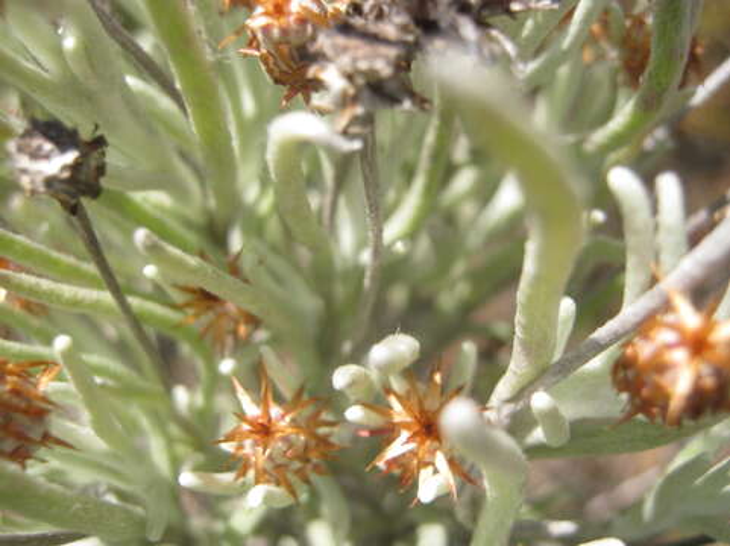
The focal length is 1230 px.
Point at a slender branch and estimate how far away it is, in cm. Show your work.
Position in the image: (372, 231)
Opposite edges: (357, 343), (372, 120)
Size in the image = sqrt((372 - 357)^2 + (343 - 120)^2) = 224 px
Actual size: about 1.9 cm
Distance = focal length * actual size / size in the image = 1230 * 1.9 / 224 = 10.4 cm
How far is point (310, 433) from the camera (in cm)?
11.1
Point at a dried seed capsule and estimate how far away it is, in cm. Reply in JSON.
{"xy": [58, 163], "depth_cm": 9.8}
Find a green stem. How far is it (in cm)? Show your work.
Position in the image: (541, 208)
Opposite edges: (498, 75), (544, 369)
Size in the image = sqrt((544 - 498)^2 + (369 - 75)^2) = 298 px
Actual size: about 1.9 cm
Distance = focal length * actual size / size in the image = 1230 * 1.9 / 298 = 7.8 cm
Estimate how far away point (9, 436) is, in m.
0.10
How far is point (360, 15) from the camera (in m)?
0.09
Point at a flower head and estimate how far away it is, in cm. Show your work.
Position in the image: (419, 437)
Opposite edges: (407, 375), (430, 499)
Size in the image = sqrt((430 - 407)^2 + (499 - 375)^2) = 126 px
Actual size: about 1.1 cm
Distance = focal length * actual size / size in the image = 1230 * 1.1 / 126 = 10.7 cm
